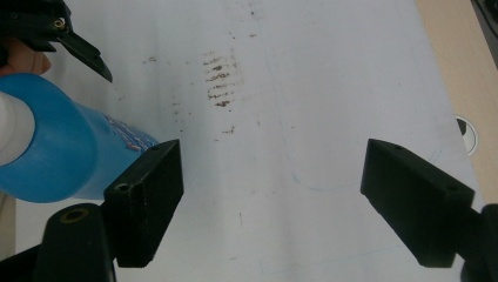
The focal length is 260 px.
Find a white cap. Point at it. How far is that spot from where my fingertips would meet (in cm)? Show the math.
Where the fingertips would meet: pixel (268, 155), depth ≈ 11.2 cm
White cap: pixel (15, 114), depth ≈ 10.7 cm
Ahead = object depth - fingertip depth = 10.7 - 11.2 = -0.5 cm
Right of the fingertips ≈ -10.7 cm
Down from the fingertips ≈ -1.8 cm
Distance = sqrt(ahead^2 + right^2 + down^2) = sqrt((-0.5)^2 + (-10.7)^2 + (-1.8)^2) = 10.9 cm
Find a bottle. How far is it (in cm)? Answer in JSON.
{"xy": [69, 148], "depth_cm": 12.8}
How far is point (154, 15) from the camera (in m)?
0.320
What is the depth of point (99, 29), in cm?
31.6
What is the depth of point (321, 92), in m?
0.302
